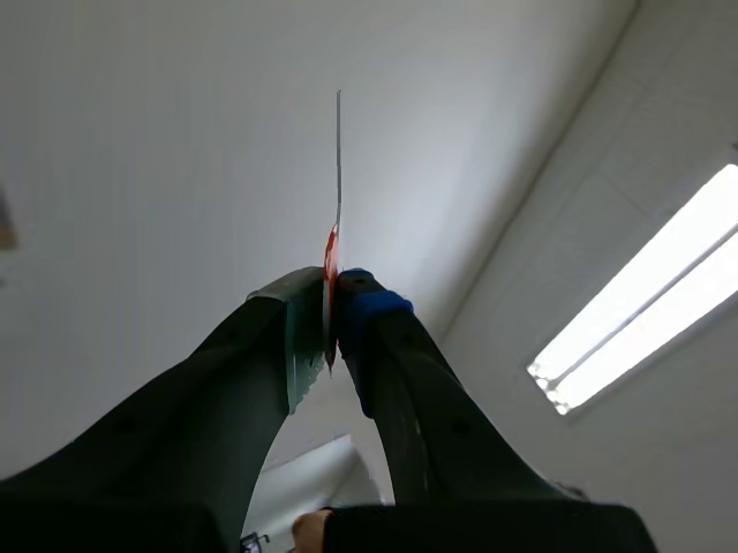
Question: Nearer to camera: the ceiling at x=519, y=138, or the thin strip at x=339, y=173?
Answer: the thin strip

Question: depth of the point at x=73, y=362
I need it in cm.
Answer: 129.4 cm, roughly.

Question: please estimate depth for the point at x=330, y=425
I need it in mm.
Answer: Approximately 2418 mm.

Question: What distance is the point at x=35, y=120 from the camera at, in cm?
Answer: Approximately 77.9 cm.

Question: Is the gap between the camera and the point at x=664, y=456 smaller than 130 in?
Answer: Yes

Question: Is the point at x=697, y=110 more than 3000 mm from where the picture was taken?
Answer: No

